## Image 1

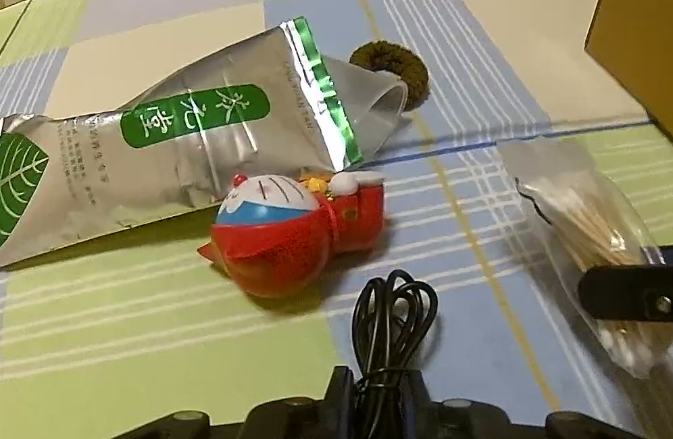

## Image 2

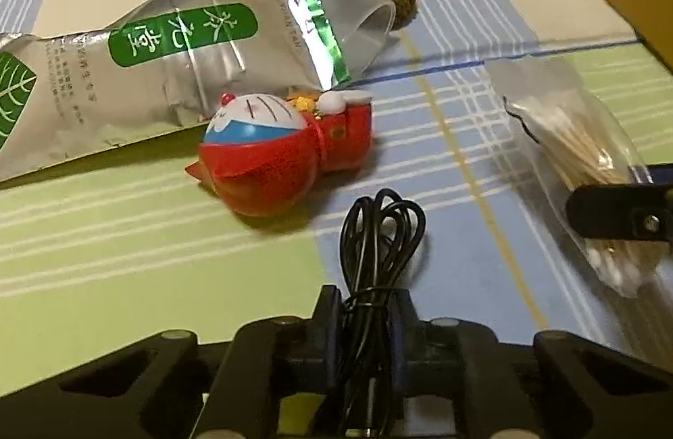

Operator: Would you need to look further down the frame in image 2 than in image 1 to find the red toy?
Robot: no
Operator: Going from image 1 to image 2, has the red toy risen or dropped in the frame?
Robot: risen
